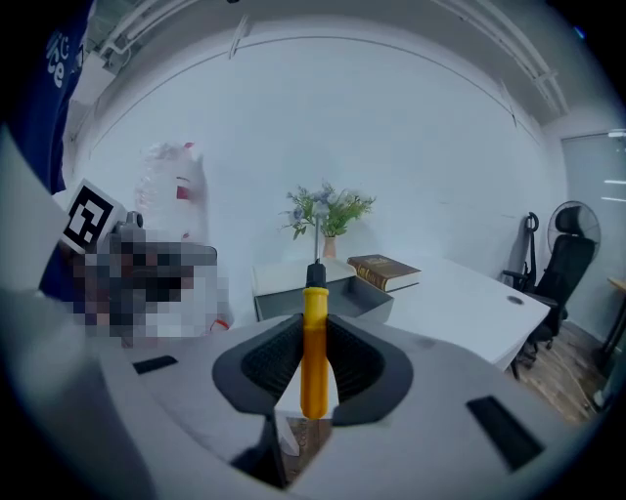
- farther target (pixel (223, 204), pixel (385, 270)): pixel (223, 204)
- pixel of the screwdriver: (313, 343)
